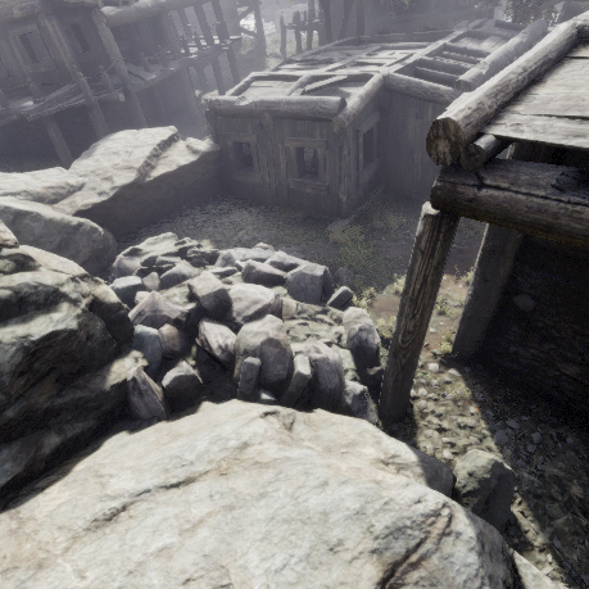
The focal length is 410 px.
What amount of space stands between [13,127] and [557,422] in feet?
73.3

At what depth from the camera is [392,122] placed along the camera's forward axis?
12385 mm

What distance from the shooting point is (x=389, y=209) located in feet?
40.0

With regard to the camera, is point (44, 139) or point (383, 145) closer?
point (383, 145)

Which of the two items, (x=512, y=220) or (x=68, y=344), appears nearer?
(x=512, y=220)

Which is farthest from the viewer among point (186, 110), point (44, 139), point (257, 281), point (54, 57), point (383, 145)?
point (186, 110)

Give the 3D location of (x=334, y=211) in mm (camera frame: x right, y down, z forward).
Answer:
(1133, -2351, 12144)

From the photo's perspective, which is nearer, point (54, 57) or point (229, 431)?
point (229, 431)

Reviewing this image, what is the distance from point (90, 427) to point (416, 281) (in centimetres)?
486

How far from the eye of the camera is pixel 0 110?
15.0 metres

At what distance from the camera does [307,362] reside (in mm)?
6346

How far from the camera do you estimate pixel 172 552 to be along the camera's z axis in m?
3.61

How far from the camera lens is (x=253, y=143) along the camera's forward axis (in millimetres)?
12522

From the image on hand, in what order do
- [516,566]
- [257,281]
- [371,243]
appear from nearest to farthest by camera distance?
1. [516,566]
2. [257,281]
3. [371,243]

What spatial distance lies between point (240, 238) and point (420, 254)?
25.3ft

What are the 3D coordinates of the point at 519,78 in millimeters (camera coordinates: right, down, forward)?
(2234, -2124, 4347)

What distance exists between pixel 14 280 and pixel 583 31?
733 cm

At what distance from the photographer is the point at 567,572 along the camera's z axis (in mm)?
4739

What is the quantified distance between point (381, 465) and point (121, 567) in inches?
115

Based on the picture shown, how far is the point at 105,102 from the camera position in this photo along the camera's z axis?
1527 cm

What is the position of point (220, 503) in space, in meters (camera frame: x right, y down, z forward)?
(-0.76, 2.14, 3.99)

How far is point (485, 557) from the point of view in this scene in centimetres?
357

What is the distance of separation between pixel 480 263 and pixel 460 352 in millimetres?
1740
